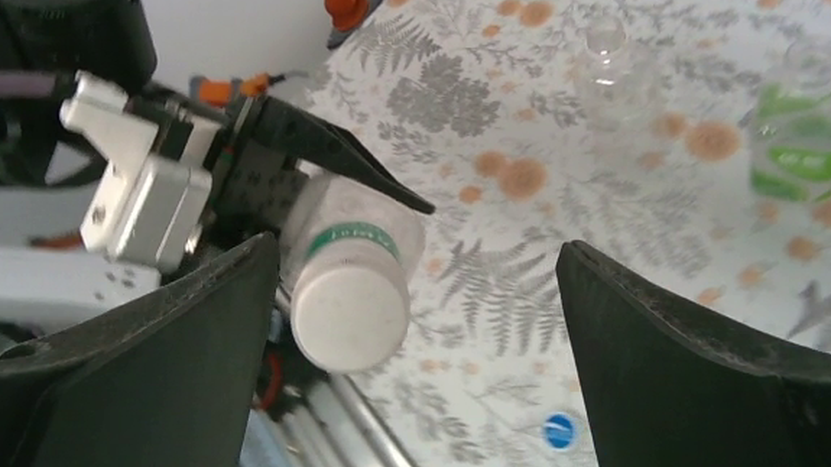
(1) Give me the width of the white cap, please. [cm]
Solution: 3.8 centimetres.
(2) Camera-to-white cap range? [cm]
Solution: 18.5 centimetres.
